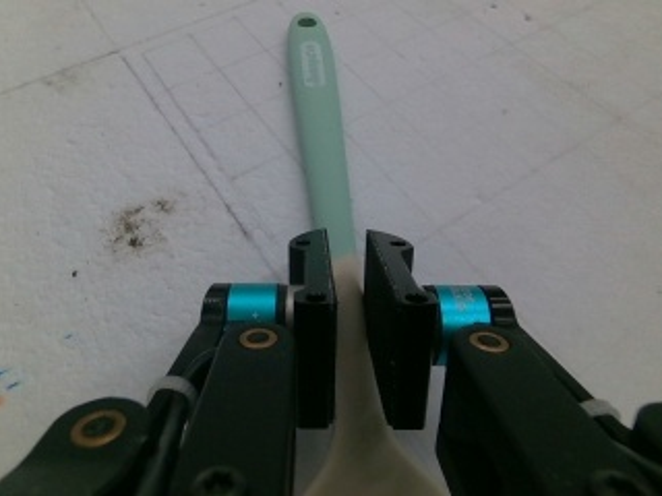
Is the spot at 565,106 more in the foreground than the spot at 559,323?
Answer: No
What distance separates the utensil seen at 325,164 from the camera?
Answer: ~13.3 centimetres
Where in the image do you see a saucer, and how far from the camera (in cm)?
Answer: Not in the image
How far away from the viewer does the dark stain seen at 137,222 sit?
Answer: ~12.4 centimetres
does the spot at 454,94 sit further than 10 centimetres away from the lens
Answer: Yes
